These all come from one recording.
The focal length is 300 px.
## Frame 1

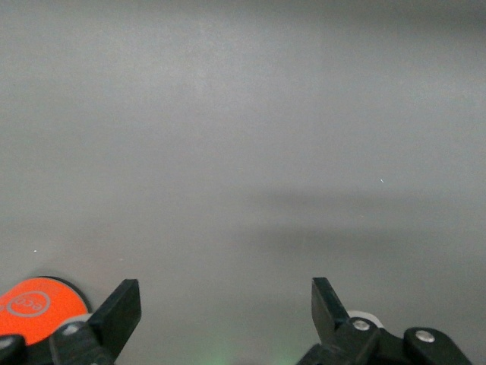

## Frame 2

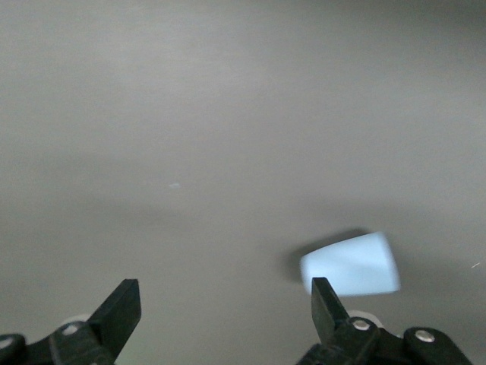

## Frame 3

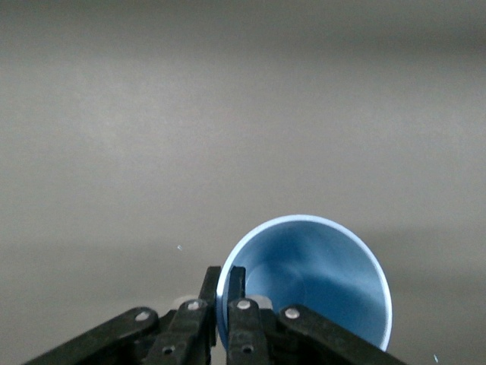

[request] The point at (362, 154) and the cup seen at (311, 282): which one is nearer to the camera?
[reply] cup seen at (311, 282)
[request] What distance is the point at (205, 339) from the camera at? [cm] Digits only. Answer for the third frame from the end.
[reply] 65.5
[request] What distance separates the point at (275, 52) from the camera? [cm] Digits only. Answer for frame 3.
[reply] 41.6
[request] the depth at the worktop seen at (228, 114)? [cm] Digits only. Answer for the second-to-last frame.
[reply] 41.3
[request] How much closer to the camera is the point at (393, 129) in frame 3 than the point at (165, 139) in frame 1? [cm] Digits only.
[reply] 14.2
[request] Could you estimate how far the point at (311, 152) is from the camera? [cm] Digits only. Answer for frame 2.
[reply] 40.8
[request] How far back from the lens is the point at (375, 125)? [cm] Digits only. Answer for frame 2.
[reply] 39.0
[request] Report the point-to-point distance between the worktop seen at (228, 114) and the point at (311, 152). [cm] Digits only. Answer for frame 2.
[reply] 12.8
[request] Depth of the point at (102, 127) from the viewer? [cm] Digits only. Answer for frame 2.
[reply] 44.0
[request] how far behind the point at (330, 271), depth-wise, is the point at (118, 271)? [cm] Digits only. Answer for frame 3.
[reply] 26.5
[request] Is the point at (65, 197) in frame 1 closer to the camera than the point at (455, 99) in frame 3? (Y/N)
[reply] N
